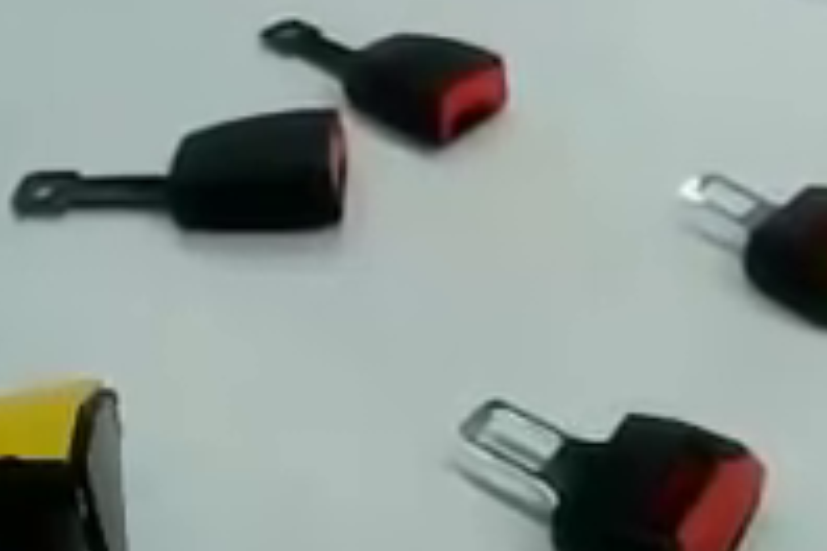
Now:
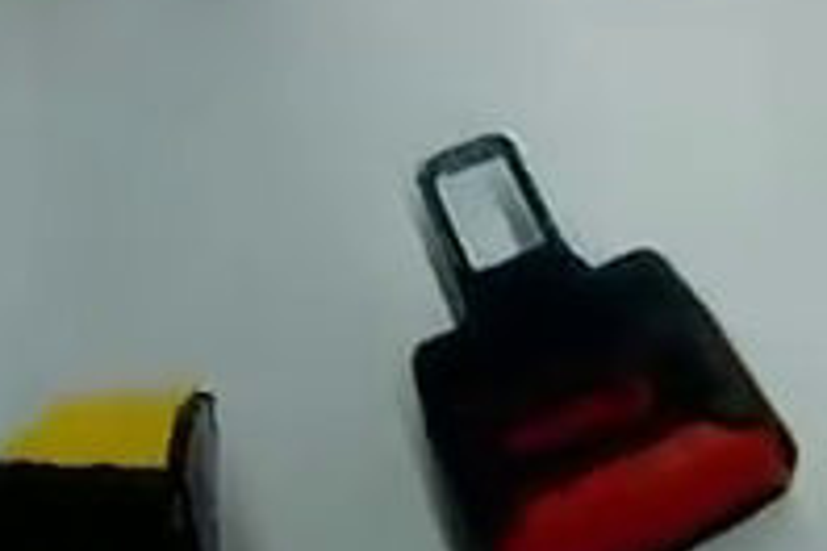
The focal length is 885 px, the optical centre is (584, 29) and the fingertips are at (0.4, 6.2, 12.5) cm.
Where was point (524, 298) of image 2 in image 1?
[592, 460]
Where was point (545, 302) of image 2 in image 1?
[601, 458]
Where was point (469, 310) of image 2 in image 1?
[559, 484]
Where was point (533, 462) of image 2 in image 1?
[668, 519]
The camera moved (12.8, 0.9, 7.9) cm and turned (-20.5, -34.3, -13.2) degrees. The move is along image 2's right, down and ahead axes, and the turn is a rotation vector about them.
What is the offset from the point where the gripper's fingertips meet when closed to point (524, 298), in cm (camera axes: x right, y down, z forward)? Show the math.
Same point in image 1: (592, 460)
Lens distortion: large, but it has little effect on this depth
Corrected for the turn = (592, 460) rotated by (20.5, 34.3, 13.2) degrees = (1085, 203)
Parallax in x = 1085 - 524 = 561 px
Pixels from centre = 1085 - 584 = 501 px
Depth = (focal length * move right - pixels from centre * move ahead) / parallax = (885 * 12.8 - 501 * 7.9) / 561 = (11328 - 3957.9) / 561 = 7370.1 / 561 = 13.1 cm
Right of the camera = (x - centre x) * depth / focal length = (524 - 584) * 13.1 / 885 = -0.9 cm
Down from the camera = (y - centre y) * depth / focal length = (298 - 29) * 13.1 / 885 = 4.0 cm
From the fingertips = (right, down, depth) - fingertips = (-0.9, 4.0, 13.1) - (0.4, 6.2, 12.5) = (-1.3, -2.2, 0.6) cm
If I closed now, would that point be between the fingertips? no
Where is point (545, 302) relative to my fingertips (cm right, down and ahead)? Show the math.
Same point in image 1: (601, 458)
Lens distortion: large, but it has little effect on this depth
Corrected for the turn = (601, 458) rotated by (20.5, 34.3, 13.2) degrees = (1096, 205)
Parallax in x = 1096 - 545 = 551 px
Pixels from centre = 1096 - 584 = 512 px
Depth = (focal length * move right - pixels from centre * move ahead) / parallax = (885 * 12.8 - 512 * 7.9) / 551 = (11328 - 4044.8) / 551 = 7283.2 / 551 = 13.2 cm
Right of the camera = (x - centre x) * depth / focal length = (545 - 584) * 13.2 / 885 = -0.6 cm
Down from the camera = (y - centre y) * depth / focal length = (302 - 29) * 13.2 / 885 = 4.1 cm
From the fingertips = (right, down, depth) - fingertips = (-0.6, 4.1, 13.2) - (0.4, 6.2, 12.5) = (-1.0, -2.1, 0.7) cm
If I closed now, would that point be between the fingertips? no
